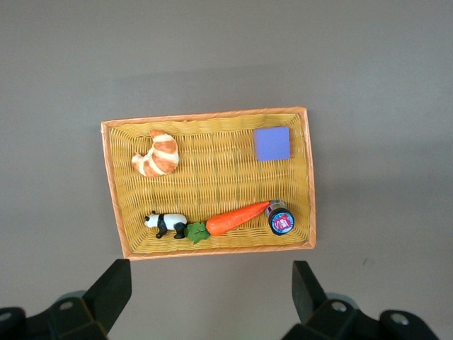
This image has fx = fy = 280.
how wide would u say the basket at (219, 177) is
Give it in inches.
Roughly 11.0 in.
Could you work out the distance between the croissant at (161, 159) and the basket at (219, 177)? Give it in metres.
My estimate is 0.131 m.
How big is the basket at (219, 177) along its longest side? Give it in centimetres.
I'd guess 39.8 cm.
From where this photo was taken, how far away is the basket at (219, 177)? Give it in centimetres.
Maybe 59.6 cm.
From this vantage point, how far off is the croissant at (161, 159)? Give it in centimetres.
Roughly 54.2 cm.
